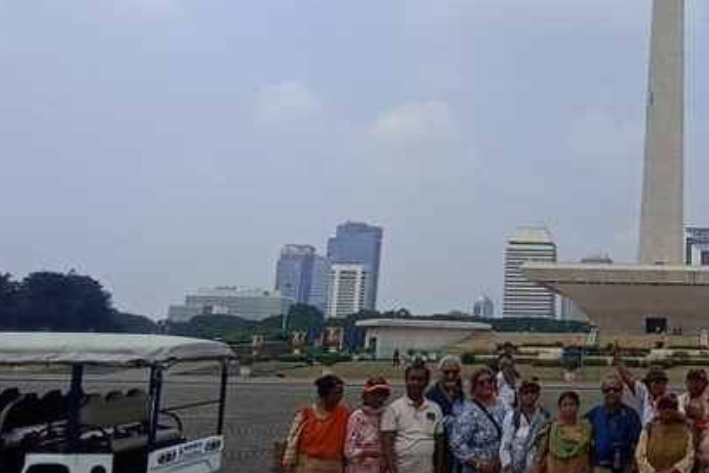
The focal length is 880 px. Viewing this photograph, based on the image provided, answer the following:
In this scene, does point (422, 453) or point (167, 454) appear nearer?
point (422, 453)

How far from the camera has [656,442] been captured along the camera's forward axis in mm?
4926

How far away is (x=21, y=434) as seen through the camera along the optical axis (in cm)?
747

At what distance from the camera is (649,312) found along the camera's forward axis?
37.9 meters

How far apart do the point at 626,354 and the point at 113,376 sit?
16.6m

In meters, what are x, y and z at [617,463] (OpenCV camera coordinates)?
(1.55, 1.33, 5.15)

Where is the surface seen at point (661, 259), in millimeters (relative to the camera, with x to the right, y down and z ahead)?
(13110, 977, 36952)

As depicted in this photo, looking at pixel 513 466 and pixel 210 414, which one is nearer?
pixel 513 466

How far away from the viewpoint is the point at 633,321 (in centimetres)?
3851

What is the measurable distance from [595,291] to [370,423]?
33524mm

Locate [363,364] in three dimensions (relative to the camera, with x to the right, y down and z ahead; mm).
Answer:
(312, 4022, 28094)

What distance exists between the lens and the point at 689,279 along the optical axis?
116ft

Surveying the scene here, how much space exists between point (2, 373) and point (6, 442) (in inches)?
830

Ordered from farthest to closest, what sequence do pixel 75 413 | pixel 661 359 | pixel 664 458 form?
pixel 661 359 > pixel 75 413 > pixel 664 458

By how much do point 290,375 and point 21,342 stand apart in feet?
62.3

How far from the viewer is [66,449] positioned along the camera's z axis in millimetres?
7123

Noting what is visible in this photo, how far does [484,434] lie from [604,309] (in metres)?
34.5

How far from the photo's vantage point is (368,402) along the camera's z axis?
17.0 feet

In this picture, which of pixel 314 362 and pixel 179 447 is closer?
pixel 179 447

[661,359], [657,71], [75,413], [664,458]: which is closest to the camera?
[664,458]

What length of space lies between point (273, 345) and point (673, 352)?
17.6m

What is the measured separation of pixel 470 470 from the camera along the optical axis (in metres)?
5.35

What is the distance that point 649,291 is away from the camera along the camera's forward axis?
119 feet
